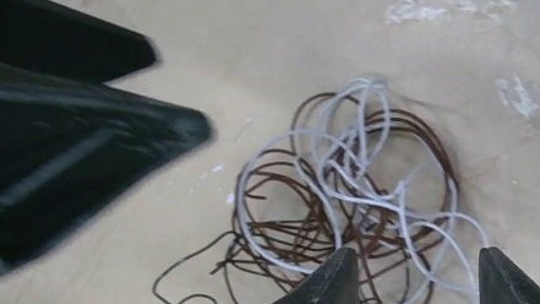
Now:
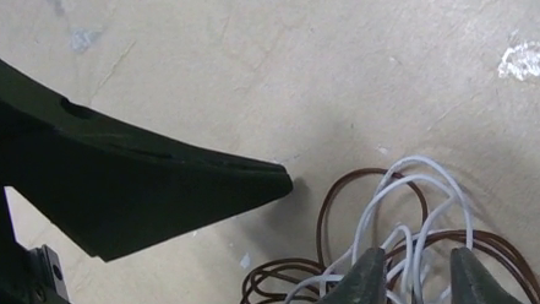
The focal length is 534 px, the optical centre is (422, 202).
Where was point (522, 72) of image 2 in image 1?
[399, 18]
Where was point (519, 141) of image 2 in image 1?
[404, 60]
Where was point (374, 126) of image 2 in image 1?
[313, 76]
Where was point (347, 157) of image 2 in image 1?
[298, 101]
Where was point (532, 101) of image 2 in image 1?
[407, 33]
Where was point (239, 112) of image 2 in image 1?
[221, 92]
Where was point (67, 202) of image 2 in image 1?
moved
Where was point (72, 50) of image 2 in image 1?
hidden
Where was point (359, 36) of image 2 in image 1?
[298, 22]
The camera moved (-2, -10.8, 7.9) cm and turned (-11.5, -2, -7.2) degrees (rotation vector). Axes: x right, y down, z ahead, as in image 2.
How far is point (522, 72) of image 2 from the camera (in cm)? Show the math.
Same point in image 1: (399, 18)
Lens distortion: small
Without the rotation = (399, 18) rotated by (11.5, 2, 7.2) degrees = (449, -113)
Parallax in y = -113 − 72 = -185 px
Pixels from centre = -113 − 202 = -315 px
Depth = (focal length × move down − pixels from centre × move ahead) ÷ parallax = (534 × (-10.8) − (-315) × 7.9) ÷ (-185) = (-5767.2 − (-2488.5)) ÷ (-185) = -3278.7 ÷ (-185) = 17.7 cm
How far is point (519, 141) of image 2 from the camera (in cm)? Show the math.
Same point in image 1: (404, 60)
Lens distortion: small
Without the rotation = (404, 60) rotated by (11.5, 2, 7.2) degrees = (448, -63)
Parallax in y = -63 − 141 = -204 px
Pixels from centre = -63 − 202 = -265 px
Depth = (focal length × move down − pixels from centre × move ahead) ÷ parallax = (534 × (-10.8) − (-265) × 7.9) ÷ (-204) = (-5767.2 − (-2093.5)) ÷ (-204) = -3673.7 ÷ (-204) = 18.0 cm
